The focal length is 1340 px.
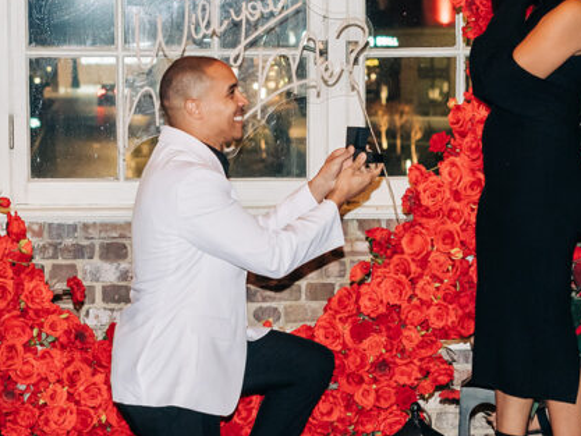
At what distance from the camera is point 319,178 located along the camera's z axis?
12.1 ft

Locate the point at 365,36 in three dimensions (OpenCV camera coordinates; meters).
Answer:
(0.27, -0.66, 4.87)

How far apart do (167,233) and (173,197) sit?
11 cm

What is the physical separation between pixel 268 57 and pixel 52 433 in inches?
69.2

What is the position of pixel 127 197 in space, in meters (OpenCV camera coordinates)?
(-0.60, -0.08, 4.87)

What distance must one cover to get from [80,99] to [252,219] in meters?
1.50

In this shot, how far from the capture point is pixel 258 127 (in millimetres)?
4934

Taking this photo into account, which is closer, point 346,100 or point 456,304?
point 456,304

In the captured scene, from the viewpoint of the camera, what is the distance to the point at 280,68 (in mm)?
4958

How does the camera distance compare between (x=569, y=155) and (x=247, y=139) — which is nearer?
(x=569, y=155)

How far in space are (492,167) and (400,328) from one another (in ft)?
1.95

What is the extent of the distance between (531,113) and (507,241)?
13.6 inches

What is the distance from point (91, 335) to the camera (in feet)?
13.1

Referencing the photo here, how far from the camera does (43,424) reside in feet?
12.5

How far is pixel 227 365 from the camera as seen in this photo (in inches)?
143

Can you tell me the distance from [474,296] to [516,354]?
34 cm

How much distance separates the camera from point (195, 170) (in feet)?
11.7

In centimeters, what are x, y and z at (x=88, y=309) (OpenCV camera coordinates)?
(-74, 34, 490)

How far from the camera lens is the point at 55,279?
16.0 feet

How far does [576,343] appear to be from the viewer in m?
3.60
